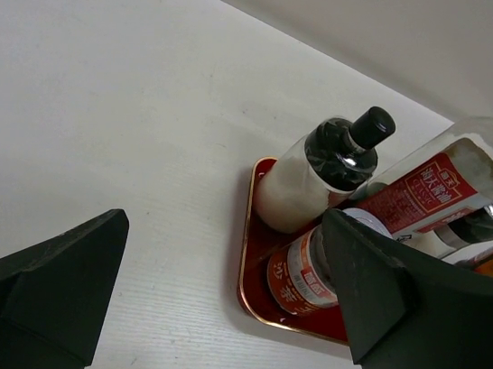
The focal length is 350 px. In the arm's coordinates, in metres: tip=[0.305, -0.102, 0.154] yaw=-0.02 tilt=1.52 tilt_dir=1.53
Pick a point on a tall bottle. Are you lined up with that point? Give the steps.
Tall bottle: at (472, 166)
Where the gripper would land if it went straight down: (134, 306)
Gap right in the image ≈ 0.178 m
Gap up in the image ≈ 0.075 m
Image right, in the arm's axes = (cos(yaw), sin(yaw)) = (cos(-0.02), sin(-0.02)) = (1.000, -0.020)
Image up, in the arm's axes = (-sin(yaw), cos(yaw)) = (0.020, 1.000)
Move = gap right * image right + gap up * image up = 0.178 * (1.000, -0.020) + 0.075 * (0.020, 1.000) = (0.179, 0.071) m
Target = tip + move = (0.305, -0.102) + (0.179, 0.071) = (0.484, -0.031) m
Distance to move = sqrt(0.179^2 + 0.071^2) = 0.193 m
Lined up (within 0.02 m)? 0.193 >= 0.02, so no
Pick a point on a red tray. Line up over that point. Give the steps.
Red tray: at (262, 241)
Where the gripper would land if it went straight down: (134, 306)
Gap right in the image ≈ 0.106 m
Gap up in the image ≈ 0.072 m
Image right, in the arm's axes = (cos(yaw), sin(yaw)) = (cos(-0.02), sin(-0.02)) = (1.000, -0.020)
Image up, in the arm's axes = (-sin(yaw), cos(yaw)) = (0.020, 1.000)
Move = gap right * image right + gap up * image up = 0.106 * (1.000, -0.020) + 0.072 * (0.020, 1.000) = (0.107, 0.070) m
Target = tip + move = (0.305, -0.102) + (0.107, 0.070) = (0.412, -0.032) m
Distance to move = sqrt(0.107^2 + 0.070^2) = 0.128 m
Lined up to begin with (within 0.02 m)? 0.128 >= 0.02, so no
